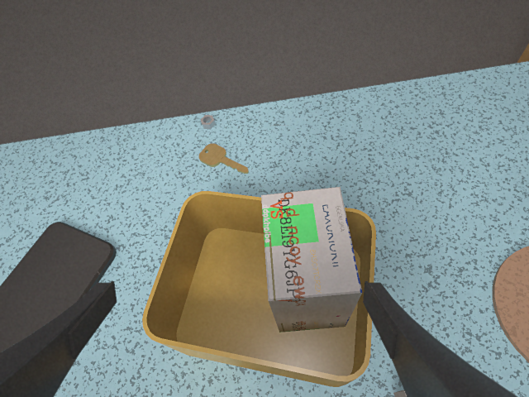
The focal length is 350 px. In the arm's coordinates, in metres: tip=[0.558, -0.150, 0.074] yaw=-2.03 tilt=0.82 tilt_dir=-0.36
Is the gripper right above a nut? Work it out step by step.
Nut: pixel (207, 119)
Going straight down, the gripper lands at: (266, 337)
Offset right in the picture: about -0.060 m
Offset up in the picture: about 0.212 m
Picture right, in the arm's axes = (cos(yaw), sin(yaw)) = (cos(-2.03), sin(-2.03)) = (-0.443, -0.896)
Picture up, in the arm's axes = (-sin(yaw), cos(yaw)) = (0.896, -0.443)
Move = offset right * picture right + offset up * picture up = -0.060 * (-0.443, -0.896) + 0.212 * (0.896, -0.443) = (0.217, -0.040) m
Goal = tip + move = (0.558, -0.150) + (0.217, -0.040) = (0.775, -0.190) m
Distance to move = sqrt(0.217^2 + (-0.040)^2) = 0.221 m
Lined up (within 0.02 m)? 0.221 >= 0.02, so no
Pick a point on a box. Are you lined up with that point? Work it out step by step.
Box: pixel (309, 260)
Going straight down, the gripper lands at: (266, 337)
Offset right in the picture: about 0.031 m
Offset up in the picture: about 0.024 m
Picture right, in the arm's axes = (cos(yaw), sin(yaw)) = (cos(-2.03), sin(-2.03)) = (-0.443, -0.896)
Picture up, in the arm's axes = (-sin(yaw), cos(yaw)) = (0.896, -0.443)
Move = offset right * picture right + offset up * picture up = 0.031 * (-0.443, -0.896) + 0.024 * (0.896, -0.443) = (0.008, -0.038) m
Goal = tip + move = (0.558, -0.150) + (0.008, -0.038) = (0.566, -0.188) m
Distance to move = sqrt(0.008^2 + (-0.038)^2) = 0.039 m
Lined up (within 0.02 m)? 0.039 >= 0.02, so no
